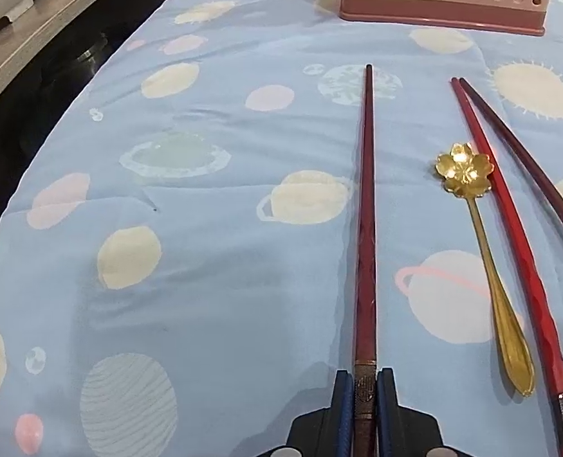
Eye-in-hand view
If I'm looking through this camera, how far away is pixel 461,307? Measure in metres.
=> 0.14 metres
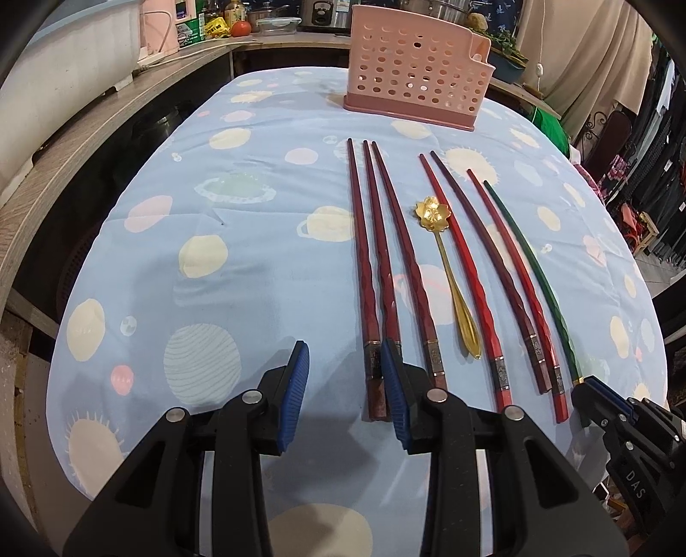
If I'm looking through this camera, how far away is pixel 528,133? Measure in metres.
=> 0.36 metres
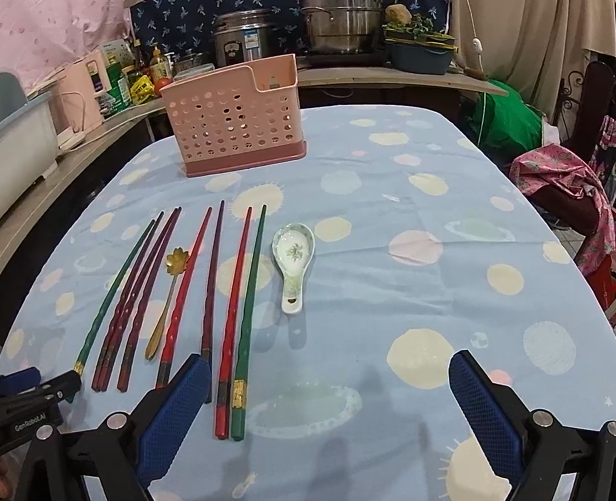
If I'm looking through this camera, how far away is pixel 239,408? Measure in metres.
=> 0.17 metres
